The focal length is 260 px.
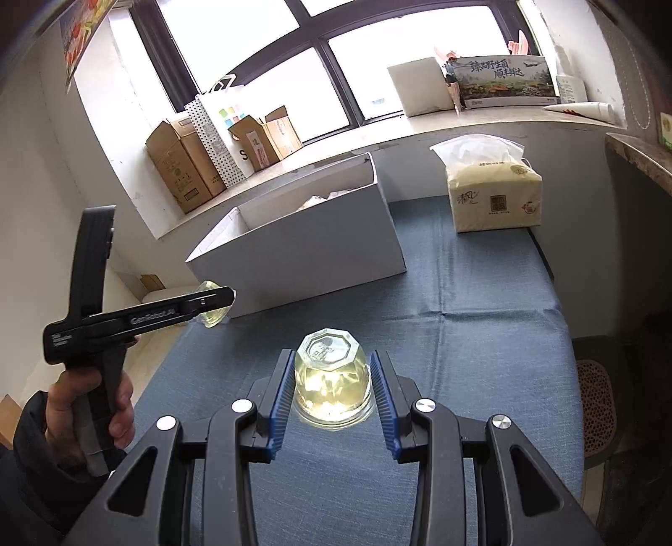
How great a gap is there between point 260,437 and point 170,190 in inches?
46.42

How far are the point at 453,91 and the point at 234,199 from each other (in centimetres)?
64.9

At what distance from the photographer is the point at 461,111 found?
49.5cm

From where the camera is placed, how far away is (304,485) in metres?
0.166

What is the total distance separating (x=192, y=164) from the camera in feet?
2.554

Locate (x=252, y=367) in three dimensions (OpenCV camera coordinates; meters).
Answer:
(-0.096, 0.094, 0.298)

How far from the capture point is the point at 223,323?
1.324 ft

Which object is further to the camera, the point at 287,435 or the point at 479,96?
the point at 479,96

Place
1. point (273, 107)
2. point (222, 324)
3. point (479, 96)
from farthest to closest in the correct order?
point (273, 107), point (479, 96), point (222, 324)

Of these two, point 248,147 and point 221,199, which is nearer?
point 221,199

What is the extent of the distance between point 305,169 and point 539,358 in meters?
0.514

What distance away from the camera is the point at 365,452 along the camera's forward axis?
0.173 metres

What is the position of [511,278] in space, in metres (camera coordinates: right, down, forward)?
(0.198, -0.014, 0.235)

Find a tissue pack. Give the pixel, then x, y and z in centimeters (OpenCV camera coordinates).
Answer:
[493, 197], at (21.1, -12.1, 27.2)

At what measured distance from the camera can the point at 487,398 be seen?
16.2cm

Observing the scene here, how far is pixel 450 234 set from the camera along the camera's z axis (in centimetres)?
33.9

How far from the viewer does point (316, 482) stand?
166 millimetres

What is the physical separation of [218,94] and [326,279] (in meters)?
0.943
